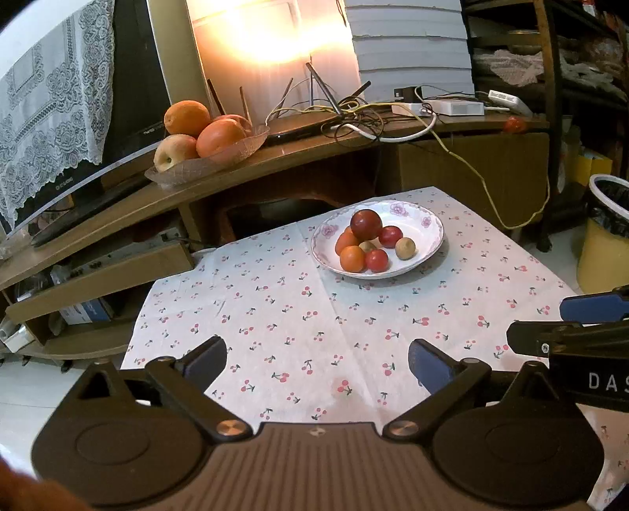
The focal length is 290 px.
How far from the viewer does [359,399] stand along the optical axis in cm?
24.1

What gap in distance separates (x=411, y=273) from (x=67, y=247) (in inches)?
23.57

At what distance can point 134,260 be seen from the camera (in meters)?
0.459

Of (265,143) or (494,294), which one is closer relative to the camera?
(494,294)

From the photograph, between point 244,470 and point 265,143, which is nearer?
point 244,470

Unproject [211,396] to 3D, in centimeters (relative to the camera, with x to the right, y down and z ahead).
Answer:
(-11.0, 12.9, 27.1)

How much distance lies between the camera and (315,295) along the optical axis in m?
0.367

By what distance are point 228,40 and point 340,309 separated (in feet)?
2.616

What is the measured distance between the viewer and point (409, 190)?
1.770 ft

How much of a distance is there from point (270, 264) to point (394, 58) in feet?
2.305

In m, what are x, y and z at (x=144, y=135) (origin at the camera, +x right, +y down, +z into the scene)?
(-0.404, -0.320, 0.545)

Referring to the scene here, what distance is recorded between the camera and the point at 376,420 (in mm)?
220

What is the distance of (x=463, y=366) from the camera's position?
91 mm

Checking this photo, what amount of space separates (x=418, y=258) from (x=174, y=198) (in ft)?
1.258

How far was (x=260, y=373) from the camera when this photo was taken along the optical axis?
0.941 feet

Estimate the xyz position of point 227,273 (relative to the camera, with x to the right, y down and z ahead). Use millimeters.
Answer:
(-142, 2, 448)

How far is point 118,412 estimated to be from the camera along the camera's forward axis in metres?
0.056

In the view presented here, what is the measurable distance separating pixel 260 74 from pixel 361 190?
463 millimetres

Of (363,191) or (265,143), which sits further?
(363,191)

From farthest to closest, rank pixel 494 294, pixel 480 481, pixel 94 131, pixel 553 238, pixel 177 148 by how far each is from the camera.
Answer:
pixel 553 238
pixel 94 131
pixel 177 148
pixel 494 294
pixel 480 481

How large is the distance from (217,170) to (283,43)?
526 mm

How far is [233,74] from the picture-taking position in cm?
66.5

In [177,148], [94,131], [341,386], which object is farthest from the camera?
[94,131]
